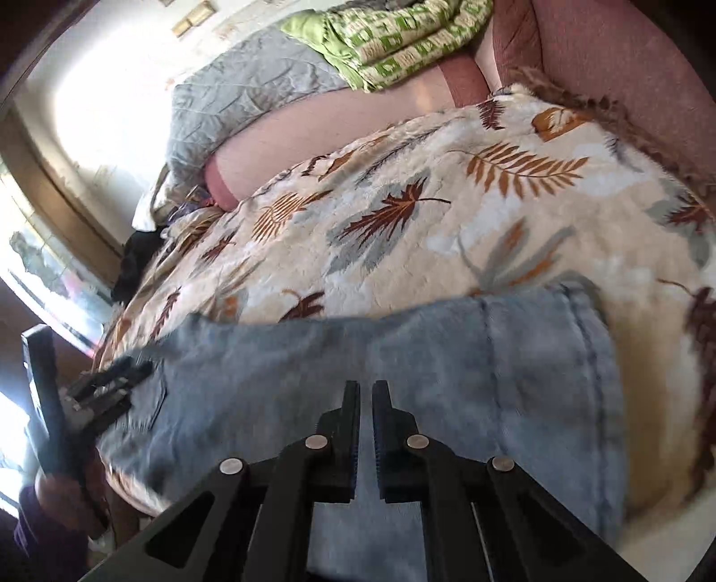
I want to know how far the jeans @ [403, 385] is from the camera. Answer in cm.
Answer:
15 cm
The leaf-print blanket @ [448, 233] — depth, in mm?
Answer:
232 mm
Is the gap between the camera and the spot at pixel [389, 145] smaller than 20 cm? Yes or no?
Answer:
no
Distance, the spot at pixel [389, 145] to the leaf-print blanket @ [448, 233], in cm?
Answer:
30 cm
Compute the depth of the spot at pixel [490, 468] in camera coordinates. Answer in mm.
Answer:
62 mm
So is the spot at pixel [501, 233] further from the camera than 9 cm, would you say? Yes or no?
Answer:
yes
